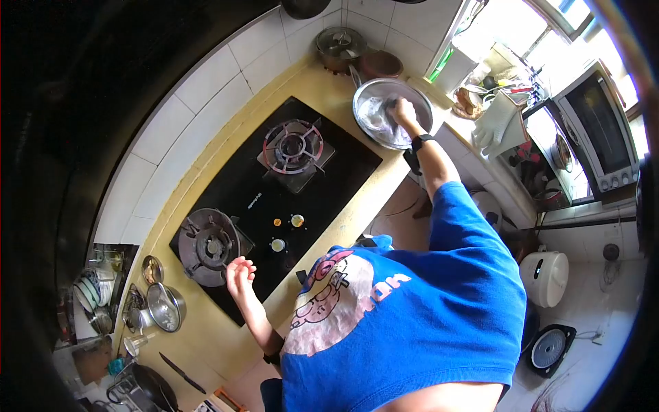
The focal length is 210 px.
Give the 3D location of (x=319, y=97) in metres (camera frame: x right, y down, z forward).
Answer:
(-0.052, -0.423, 0.738)

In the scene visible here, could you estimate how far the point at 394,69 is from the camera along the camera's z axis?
2.085ft

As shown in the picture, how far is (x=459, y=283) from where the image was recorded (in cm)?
18.8

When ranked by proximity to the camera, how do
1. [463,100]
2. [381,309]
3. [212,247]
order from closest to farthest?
1. [381,309]
2. [212,247]
3. [463,100]

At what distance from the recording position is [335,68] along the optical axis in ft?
2.41

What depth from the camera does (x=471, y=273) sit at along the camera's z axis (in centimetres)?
18.4

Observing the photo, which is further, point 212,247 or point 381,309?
point 212,247

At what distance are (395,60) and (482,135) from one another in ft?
1.60

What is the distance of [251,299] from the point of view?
36.8 centimetres

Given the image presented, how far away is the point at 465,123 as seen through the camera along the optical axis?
80.6 centimetres

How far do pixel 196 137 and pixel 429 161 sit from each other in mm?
688

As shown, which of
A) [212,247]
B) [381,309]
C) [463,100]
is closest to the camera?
[381,309]

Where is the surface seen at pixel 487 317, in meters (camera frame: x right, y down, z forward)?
(0.146, 0.105, 0.139)

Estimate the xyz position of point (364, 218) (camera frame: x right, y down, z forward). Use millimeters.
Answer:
(97, 36, 653)

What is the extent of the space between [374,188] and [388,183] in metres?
0.05

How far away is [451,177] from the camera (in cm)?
34.2

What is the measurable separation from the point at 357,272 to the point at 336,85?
737 mm

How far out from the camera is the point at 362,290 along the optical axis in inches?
10.39

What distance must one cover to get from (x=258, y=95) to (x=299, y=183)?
0.38 m

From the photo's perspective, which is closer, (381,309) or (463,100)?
(381,309)

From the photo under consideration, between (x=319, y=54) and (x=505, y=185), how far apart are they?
105.8 cm

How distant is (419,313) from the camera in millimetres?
191
